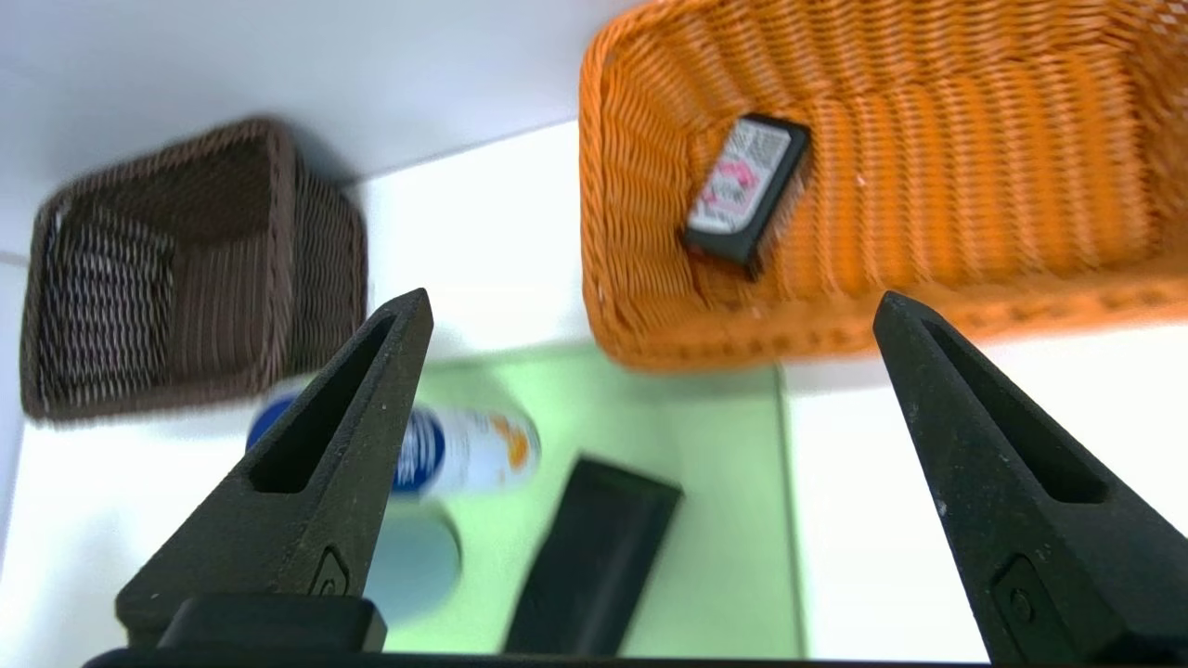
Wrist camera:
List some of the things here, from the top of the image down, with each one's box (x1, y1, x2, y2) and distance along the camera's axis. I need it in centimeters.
- orange wicker basket: [580, 0, 1188, 370], 31.8 cm
- black rectangular object: [682, 113, 811, 279], 30.8 cm
- brown wicker basket: [21, 119, 367, 419], 55.9 cm
- green mat: [385, 347, 802, 659], 33.7 cm
- black rectangular object: [505, 459, 681, 656], 32.8 cm
- light blue round object: [364, 512, 460, 628], 36.4 cm

